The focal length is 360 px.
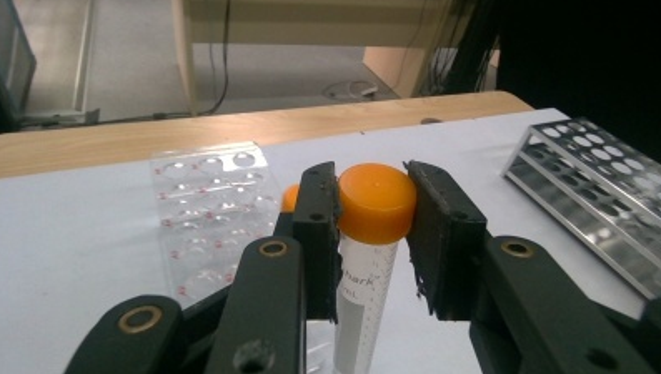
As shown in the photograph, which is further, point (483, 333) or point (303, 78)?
point (303, 78)

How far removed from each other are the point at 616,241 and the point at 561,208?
5.6cm

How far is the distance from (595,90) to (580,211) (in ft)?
3.21

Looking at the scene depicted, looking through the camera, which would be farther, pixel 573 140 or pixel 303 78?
pixel 303 78

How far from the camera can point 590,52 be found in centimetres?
109.8

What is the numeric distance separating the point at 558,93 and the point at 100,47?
2.19m

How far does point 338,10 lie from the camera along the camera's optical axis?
1.50 metres

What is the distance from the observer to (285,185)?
14.15 inches

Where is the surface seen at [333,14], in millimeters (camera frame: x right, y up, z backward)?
(14, 719, -1498)

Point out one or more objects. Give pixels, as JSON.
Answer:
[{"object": "clear tube", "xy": [378, 203]}]

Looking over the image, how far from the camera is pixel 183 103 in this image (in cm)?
165.2

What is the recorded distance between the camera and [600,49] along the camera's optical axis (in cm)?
106.8

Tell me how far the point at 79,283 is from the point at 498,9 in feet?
5.09

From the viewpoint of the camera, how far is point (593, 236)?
0.36m

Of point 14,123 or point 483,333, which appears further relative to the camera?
point 14,123

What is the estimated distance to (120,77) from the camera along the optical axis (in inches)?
68.84

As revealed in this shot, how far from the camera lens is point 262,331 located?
51 mm

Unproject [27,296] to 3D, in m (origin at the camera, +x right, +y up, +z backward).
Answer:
(-0.200, -0.072, -0.238)
